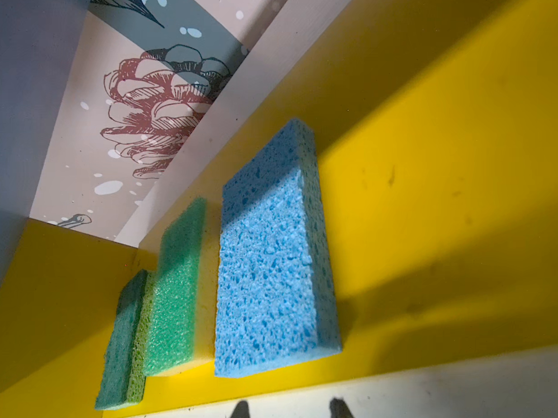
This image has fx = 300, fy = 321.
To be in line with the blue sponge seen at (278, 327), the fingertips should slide 0.2 in to the left.
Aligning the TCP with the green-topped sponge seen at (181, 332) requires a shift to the left.
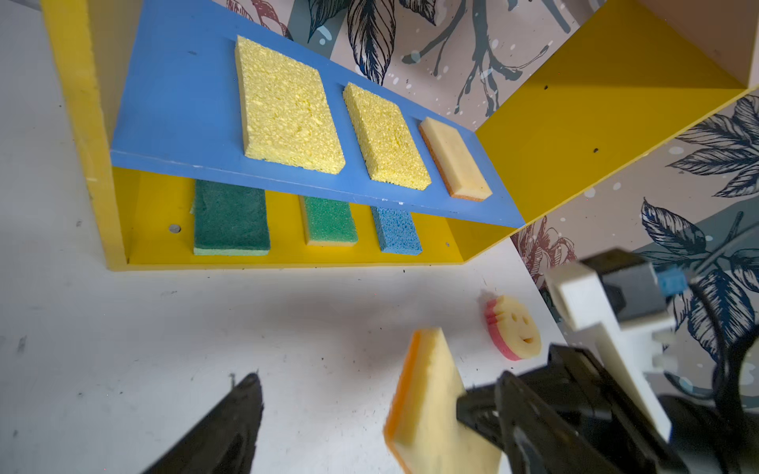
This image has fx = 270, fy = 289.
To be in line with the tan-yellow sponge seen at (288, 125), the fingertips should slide 2.7 in to the left.
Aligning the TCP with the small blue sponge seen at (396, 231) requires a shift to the right.
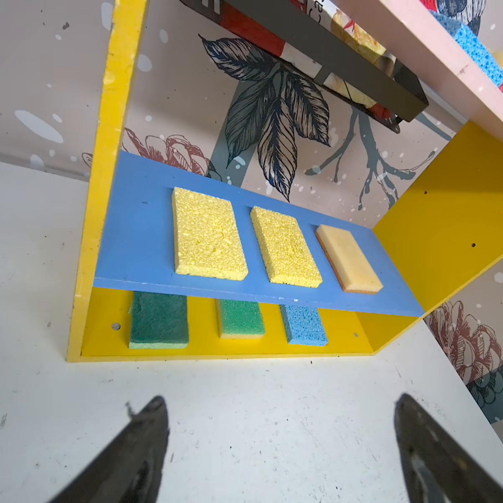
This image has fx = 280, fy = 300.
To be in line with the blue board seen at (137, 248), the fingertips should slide 5.6 in to the left.
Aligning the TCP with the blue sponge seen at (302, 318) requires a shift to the right.
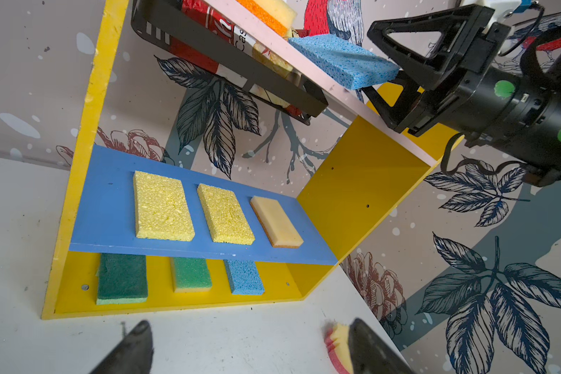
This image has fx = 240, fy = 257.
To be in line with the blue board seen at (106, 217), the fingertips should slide 7.2 in to the left.
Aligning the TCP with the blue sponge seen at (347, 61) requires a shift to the right.
